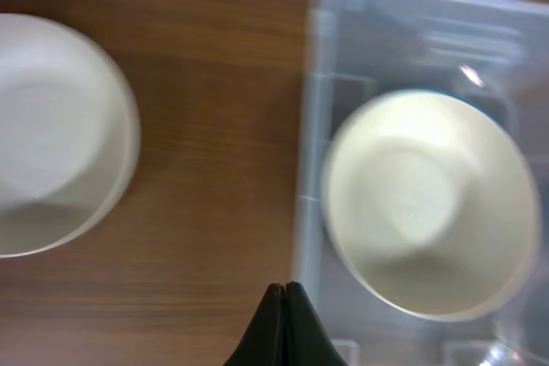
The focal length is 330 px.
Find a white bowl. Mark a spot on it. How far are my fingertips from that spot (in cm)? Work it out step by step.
Where the fingertips would meet: pixel (285, 300), depth ≈ 9.5 cm
White bowl: pixel (51, 118), depth ≈ 31.7 cm
Forward = object depth - fingertip depth = 31.7 - 9.5 = 22.2 cm
Right of the fingertips ≈ -22.9 cm
Down from the fingertips ≈ -9.7 cm
Total distance = √(forward² + right² + down²) = √(22.2² + (-22.9)² + (-9.7)²) = 33.3 cm
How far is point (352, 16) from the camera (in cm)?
25.4
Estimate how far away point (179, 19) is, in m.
0.343
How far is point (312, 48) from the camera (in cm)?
36.0
